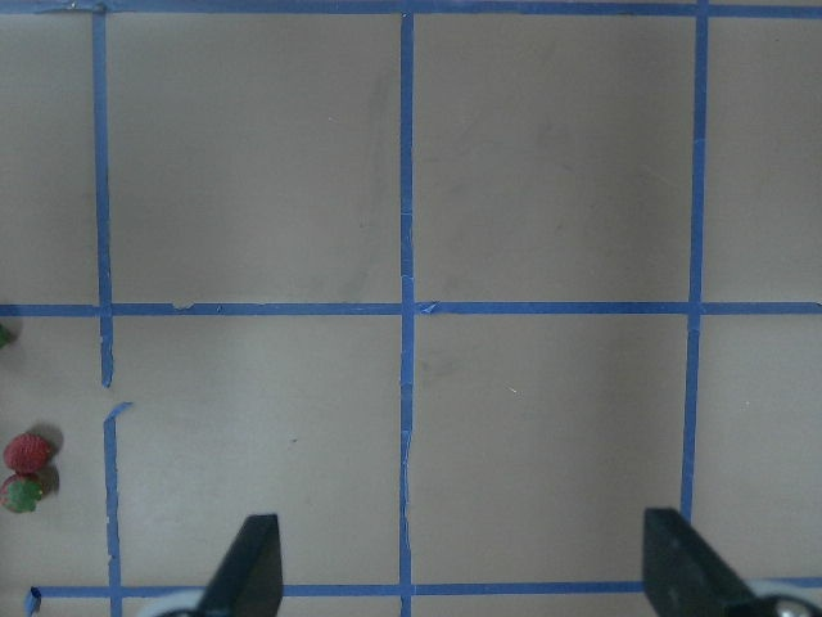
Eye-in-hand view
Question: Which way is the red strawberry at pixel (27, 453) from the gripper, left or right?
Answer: Left

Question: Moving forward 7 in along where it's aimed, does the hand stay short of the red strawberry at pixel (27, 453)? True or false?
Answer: True

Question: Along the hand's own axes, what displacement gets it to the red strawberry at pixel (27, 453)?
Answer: Left by 12.6 in; down by 3.4 in; forward by 11.7 in

